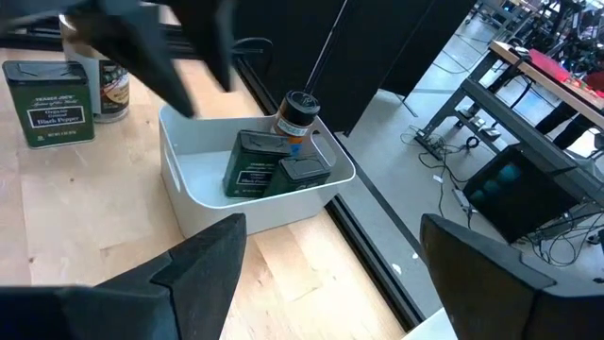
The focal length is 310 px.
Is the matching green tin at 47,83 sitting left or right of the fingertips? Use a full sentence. With the gripper as reference, the matching green tin at 47,83 sits to the left.
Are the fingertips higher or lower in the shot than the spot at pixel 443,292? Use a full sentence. In the shot, the fingertips appear higher than the spot at pixel 443,292.
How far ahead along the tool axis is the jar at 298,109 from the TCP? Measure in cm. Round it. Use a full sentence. Depth-wise, along the approach, the jar at 298,109 lies in front of the fingers by 25 cm.
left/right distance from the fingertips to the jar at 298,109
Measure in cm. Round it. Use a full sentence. Compared with the fingertips, the jar at 298,109 sits off to the side by 2 cm to the left.
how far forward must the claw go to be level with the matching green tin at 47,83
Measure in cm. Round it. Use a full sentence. In the gripper's forward direction, the gap from the tips to the matching green tin at 47,83 measures 19 cm.
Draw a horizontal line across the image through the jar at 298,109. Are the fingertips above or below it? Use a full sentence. In the image, the fingertips are below the jar at 298,109.
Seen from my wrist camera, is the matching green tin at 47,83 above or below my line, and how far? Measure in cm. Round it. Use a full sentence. In the end effector frame, the vertical misalignment between the approach axis and the matching green tin at 47,83 is 3 cm up.
